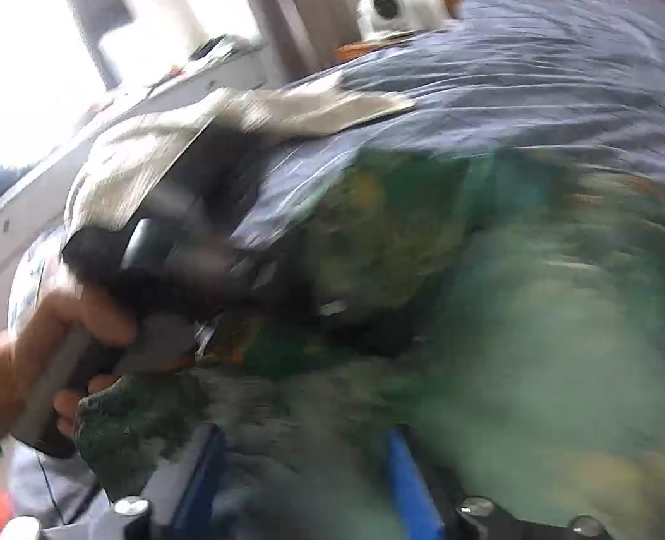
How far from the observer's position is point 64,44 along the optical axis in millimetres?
1684

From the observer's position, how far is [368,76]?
731mm

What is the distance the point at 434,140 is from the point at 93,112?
80.94 inches

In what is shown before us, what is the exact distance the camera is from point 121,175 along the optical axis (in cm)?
50.0

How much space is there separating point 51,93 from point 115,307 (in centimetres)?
255.5

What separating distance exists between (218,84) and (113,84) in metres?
0.858

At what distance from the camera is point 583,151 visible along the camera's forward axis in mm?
375

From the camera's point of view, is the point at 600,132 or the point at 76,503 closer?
the point at 76,503

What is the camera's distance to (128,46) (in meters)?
1.956

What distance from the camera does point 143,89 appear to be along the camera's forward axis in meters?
1.744

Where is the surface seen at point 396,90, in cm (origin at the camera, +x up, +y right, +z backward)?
(32.6, 11.9, -64.2)

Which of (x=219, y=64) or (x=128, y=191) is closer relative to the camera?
(x=128, y=191)

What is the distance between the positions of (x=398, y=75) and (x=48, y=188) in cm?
161.9

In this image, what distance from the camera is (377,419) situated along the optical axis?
0.129 m

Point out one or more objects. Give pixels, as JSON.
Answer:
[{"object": "cream towel", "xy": [246, 119]}, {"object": "garment", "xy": [530, 333]}]

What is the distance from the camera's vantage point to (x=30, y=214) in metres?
1.414

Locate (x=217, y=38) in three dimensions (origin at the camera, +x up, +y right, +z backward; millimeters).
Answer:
(1303, -590, -1798)

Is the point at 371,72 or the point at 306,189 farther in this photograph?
the point at 371,72
